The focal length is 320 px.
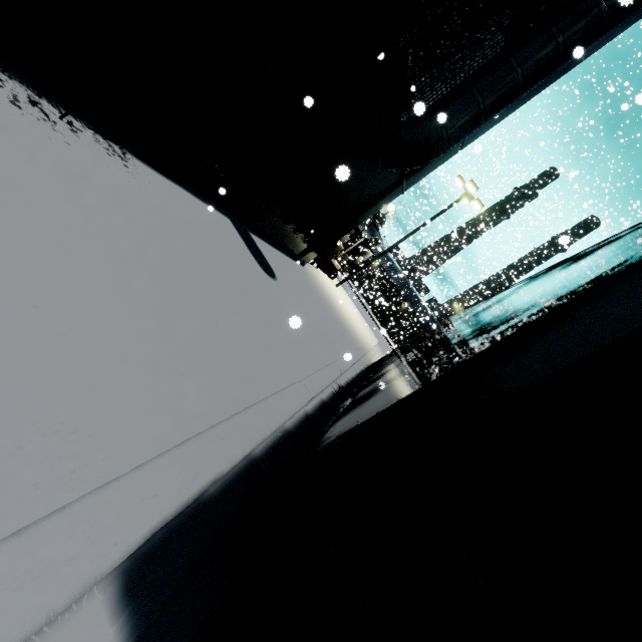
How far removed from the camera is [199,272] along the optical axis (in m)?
4.35

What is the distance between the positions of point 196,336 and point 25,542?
86.1 inches

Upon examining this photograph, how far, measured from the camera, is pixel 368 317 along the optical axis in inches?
1451

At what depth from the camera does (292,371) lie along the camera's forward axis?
5.16 meters

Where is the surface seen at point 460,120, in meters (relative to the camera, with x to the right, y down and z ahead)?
(2.81, -4.03, 6.46)

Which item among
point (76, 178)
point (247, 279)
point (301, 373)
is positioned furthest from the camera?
point (247, 279)

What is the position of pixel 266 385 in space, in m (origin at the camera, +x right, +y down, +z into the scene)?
(-0.70, 0.82, 4.09)

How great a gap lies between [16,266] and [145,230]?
6.06 ft

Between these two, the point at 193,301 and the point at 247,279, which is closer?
the point at 193,301

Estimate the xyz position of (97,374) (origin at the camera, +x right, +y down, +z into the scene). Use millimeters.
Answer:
(-1463, 352, 2104)

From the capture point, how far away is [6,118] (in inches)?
111

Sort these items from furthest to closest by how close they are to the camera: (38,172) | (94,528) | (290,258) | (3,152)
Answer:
(290,258) > (38,172) > (3,152) > (94,528)

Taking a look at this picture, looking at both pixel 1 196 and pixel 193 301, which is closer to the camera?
pixel 1 196

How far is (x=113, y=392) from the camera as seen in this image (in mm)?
2143

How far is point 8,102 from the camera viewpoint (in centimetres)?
297

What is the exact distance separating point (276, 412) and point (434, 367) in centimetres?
241

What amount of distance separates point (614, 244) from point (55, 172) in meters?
4.66

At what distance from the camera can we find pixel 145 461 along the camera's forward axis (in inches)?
80.1

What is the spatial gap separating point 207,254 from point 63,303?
9.64 feet

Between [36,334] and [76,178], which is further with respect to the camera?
[76,178]

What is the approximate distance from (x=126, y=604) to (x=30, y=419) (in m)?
1.08

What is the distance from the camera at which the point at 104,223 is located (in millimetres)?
3172

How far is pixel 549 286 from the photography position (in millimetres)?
2238
